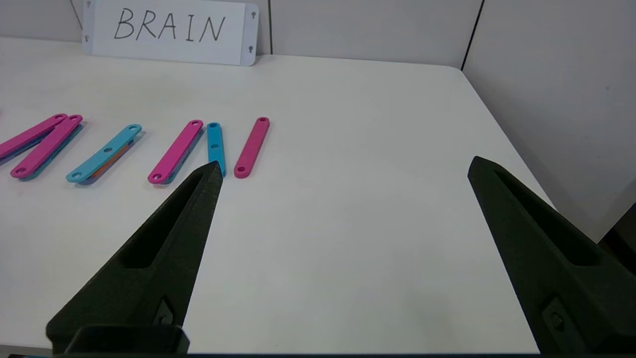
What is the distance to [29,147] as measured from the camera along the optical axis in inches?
15.46

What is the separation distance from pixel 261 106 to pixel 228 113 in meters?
0.05

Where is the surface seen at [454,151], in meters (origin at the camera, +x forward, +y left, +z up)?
(0.420, -0.174, 0.041)

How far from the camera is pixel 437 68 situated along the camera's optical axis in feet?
2.12

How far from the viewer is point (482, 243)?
0.30m

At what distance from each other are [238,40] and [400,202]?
18.43 inches

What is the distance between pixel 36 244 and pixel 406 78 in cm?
57.9

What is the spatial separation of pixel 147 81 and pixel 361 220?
18.33 inches

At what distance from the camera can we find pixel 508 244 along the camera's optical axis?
0.10 m

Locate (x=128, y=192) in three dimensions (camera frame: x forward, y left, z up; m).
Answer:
(0.339, 0.202, -0.009)

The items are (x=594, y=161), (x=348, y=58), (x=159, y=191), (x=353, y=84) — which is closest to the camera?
(x=159, y=191)

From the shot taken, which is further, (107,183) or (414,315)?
(107,183)

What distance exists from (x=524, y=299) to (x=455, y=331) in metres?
0.16

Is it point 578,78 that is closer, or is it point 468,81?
point 578,78

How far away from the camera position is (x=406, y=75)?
0.61 m

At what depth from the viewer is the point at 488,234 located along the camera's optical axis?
30.7 cm

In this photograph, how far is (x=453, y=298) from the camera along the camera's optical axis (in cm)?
25.2

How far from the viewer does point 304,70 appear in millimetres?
615

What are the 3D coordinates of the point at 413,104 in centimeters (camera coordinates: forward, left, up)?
(52.2, -15.0, 12.7)

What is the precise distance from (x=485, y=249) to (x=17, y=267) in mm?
398

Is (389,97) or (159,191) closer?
(159,191)

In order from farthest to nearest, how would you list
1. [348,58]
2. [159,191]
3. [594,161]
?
[348,58], [594,161], [159,191]

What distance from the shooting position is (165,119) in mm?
457
